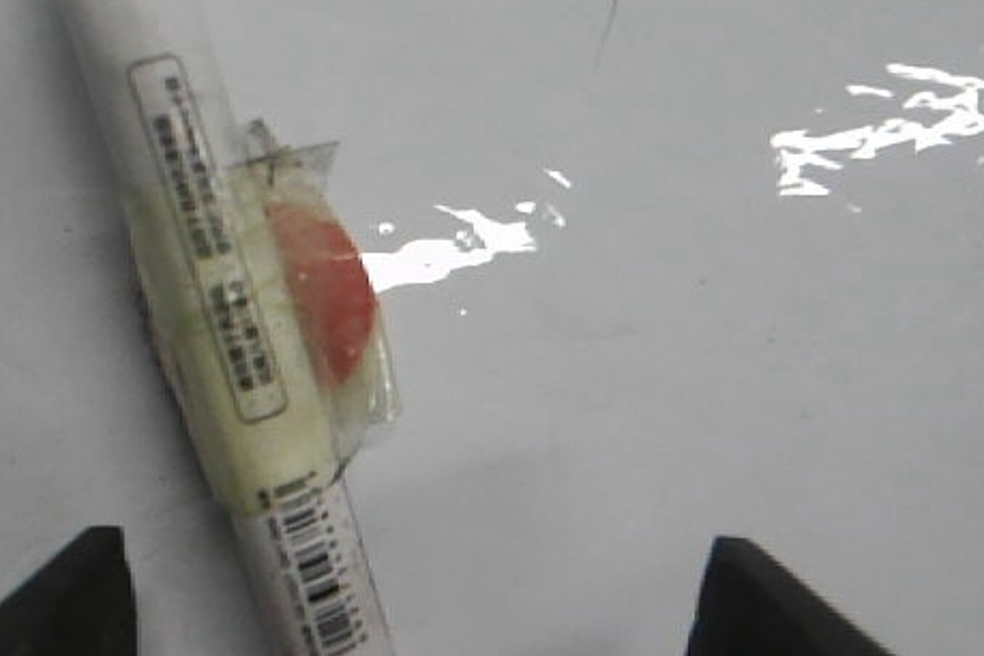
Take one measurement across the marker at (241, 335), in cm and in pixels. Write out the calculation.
True size ≈ 1.8 cm
Edge pixels: (163, 364), (302, 313)
Size in the image = √((302 - 163)² + (364 - 313)²) = 148 px
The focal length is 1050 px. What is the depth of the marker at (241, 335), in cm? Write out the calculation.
Distance = focal length · true size / size in the image = 1050 · 1.8 / 148 = 12.8 cm
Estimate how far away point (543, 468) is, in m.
0.160
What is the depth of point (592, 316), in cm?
16.0
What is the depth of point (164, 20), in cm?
12.0
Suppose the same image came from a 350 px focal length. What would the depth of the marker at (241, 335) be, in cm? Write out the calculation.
Distance = focal length · true size / size in the image = 350 · 1.8 / 148 = 4.3 cm
